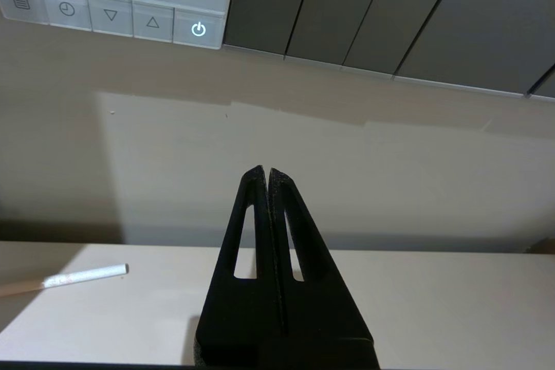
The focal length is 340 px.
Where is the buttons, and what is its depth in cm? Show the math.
Location: (127, 21)
Endpoints: (90, 18), (131, 18)
Span in pixels = 131 − 90 = 41 px
True span ≈ 1.7 cm
Depth = focal length × true span / span in pixels = 340 × 1.7 / 41 = 14.1 cm
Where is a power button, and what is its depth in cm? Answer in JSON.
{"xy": [198, 29], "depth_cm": 14.2}
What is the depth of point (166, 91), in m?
0.188
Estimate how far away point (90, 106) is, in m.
0.191
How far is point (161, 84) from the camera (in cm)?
18.4
